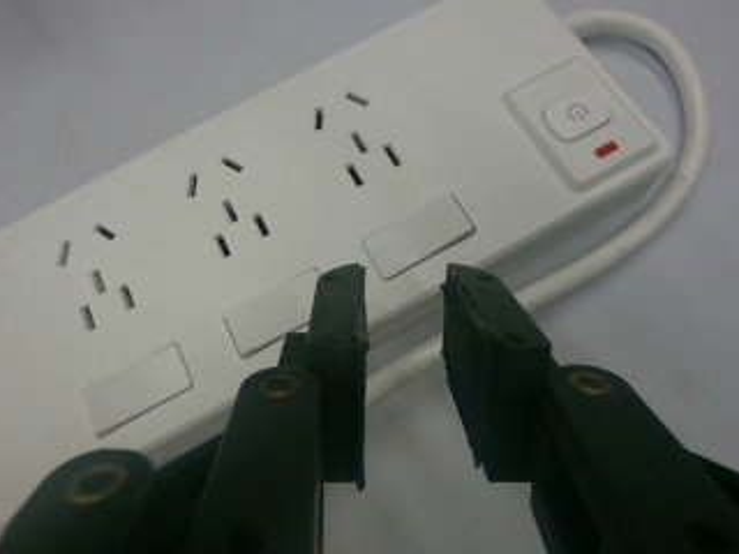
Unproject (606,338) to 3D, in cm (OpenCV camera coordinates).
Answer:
(7.1, 1.8, 15.3)

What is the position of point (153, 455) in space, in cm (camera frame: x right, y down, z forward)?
(-5.9, 4.9, 13.5)

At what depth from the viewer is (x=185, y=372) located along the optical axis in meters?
0.136

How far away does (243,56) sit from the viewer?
19.8cm

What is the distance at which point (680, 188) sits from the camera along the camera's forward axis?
0.517ft

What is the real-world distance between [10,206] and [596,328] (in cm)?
21.3

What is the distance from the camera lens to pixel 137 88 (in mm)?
198

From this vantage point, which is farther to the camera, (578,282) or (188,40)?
(188,40)

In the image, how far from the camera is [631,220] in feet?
0.521

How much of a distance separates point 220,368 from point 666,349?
0.425 feet

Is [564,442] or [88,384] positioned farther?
[88,384]

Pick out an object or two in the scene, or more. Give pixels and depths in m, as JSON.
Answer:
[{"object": "white power strip", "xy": [252, 231], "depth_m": 0.147}]

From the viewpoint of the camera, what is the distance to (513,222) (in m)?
0.141

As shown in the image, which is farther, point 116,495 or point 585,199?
point 585,199

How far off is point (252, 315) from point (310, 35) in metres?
0.122

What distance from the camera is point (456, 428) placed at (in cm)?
14.9

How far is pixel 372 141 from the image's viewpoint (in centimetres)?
15.2

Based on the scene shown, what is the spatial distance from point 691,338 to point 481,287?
0.096m
